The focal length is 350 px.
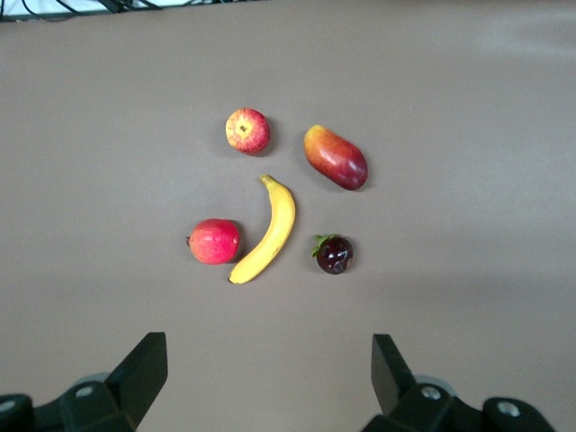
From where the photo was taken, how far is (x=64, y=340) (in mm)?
662

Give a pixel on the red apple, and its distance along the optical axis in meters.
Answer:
[247,130], 0.536 meters

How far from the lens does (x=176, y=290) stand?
0.629m

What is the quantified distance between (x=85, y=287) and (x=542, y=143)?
0.825 m

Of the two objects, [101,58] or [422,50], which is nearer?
[422,50]

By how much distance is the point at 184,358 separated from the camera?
2.079ft

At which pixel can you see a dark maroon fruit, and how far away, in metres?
[333,255], 0.537 metres

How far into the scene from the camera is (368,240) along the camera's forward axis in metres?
0.582

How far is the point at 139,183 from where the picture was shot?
629mm

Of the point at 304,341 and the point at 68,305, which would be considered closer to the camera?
the point at 304,341

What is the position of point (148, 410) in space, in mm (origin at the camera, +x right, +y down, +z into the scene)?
(-267, 359, 649)

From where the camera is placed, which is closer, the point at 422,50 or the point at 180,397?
the point at 422,50

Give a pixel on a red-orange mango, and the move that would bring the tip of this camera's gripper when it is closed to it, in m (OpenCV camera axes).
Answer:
(335, 156), offset (0.077, -0.158, 0.363)

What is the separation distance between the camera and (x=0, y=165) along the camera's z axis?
0.662 m

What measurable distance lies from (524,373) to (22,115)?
99.2 cm

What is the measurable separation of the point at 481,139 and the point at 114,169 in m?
0.632

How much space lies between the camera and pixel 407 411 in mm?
95

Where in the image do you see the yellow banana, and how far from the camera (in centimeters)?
(270, 233), 56.6 centimeters

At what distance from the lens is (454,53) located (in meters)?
0.552

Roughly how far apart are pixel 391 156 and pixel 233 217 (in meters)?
0.285

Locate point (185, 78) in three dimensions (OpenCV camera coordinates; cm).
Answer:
(-18.5, -24.8, 61.0)
